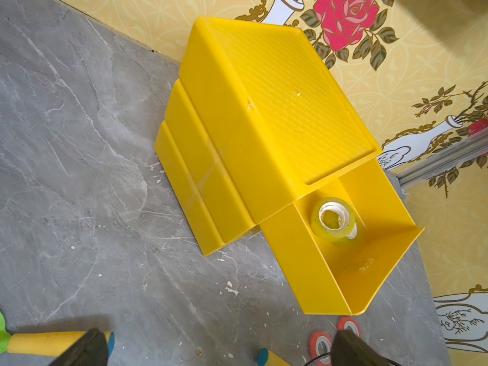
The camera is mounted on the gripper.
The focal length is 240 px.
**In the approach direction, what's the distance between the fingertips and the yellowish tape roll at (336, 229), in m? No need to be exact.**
0.18 meters

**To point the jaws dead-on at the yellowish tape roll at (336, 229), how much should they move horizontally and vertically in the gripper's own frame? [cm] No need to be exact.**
right 14 centimeters, down 6 centimeters

